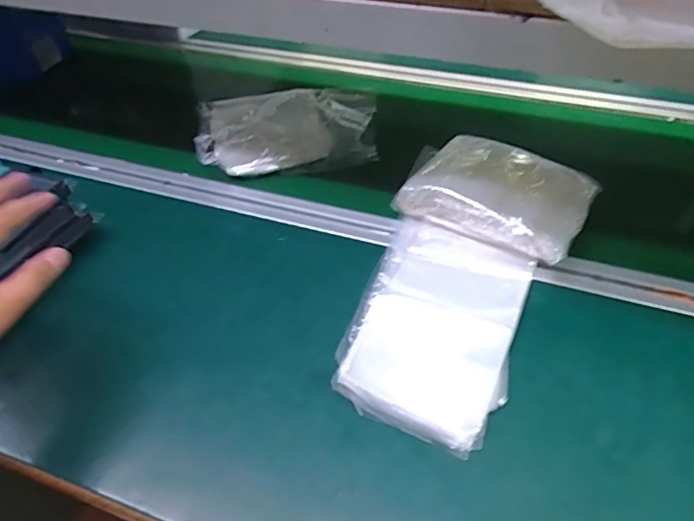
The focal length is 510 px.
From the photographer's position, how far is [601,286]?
0.465m

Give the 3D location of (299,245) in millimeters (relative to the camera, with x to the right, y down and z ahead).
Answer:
(-48, -15, 523)

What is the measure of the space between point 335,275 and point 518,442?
21.5 centimetres

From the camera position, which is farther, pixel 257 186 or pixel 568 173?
pixel 257 186

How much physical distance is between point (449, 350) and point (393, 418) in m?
0.073

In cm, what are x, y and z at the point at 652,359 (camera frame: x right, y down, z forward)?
(25.1, 8.1, 41.0)

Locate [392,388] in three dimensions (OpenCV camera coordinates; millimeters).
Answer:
(36, 99, 393)

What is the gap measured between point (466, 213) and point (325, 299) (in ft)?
0.515

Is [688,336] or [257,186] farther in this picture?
[257,186]

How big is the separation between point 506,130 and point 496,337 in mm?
342

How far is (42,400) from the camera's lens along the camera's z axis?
1.569 ft

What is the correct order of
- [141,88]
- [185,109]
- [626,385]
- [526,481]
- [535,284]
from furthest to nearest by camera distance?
[185,109] > [141,88] > [535,284] > [626,385] > [526,481]

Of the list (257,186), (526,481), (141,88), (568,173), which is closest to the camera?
(526,481)

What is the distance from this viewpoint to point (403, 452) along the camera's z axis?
366mm

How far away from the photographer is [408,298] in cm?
45.7

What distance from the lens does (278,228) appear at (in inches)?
21.46

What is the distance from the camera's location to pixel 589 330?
0.430m

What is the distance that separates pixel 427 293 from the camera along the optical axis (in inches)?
18.20

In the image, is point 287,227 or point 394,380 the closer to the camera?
point 394,380

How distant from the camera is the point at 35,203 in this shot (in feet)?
1.219

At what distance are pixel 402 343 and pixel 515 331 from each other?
95mm

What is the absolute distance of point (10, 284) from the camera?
33.9 cm

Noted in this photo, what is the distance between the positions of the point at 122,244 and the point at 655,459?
50.4cm
